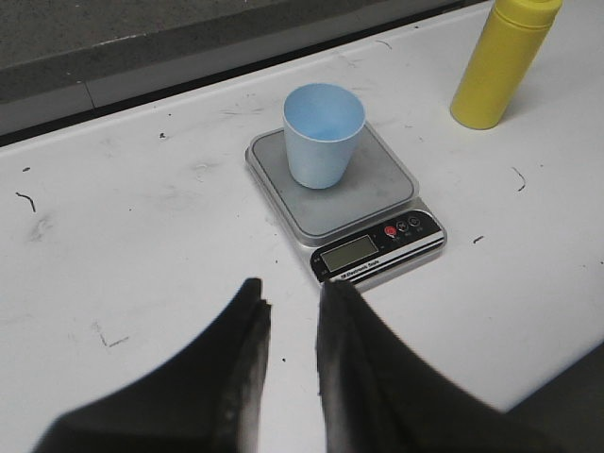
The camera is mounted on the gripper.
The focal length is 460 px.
Prompt: Suppose the cup is dragged straight away from the bottle at [519, 24]. Which way does it move in the camera's view, right or left?
Response: left

Prompt: If the cup's image x-coordinate (increasing rightward) were mistakenly reported using the bottle at [519, 24]'s, would the value be too large or too small?
Response: too large

Prompt: Scanning this photo from bottom to top, which do you reach first, the cup or the bottle at [519, 24]?
Response: the cup

Prompt: In a top-to-bottom list of what's in the photo, would the cup be placed ahead of the bottle at [519, 24]?
Response: no

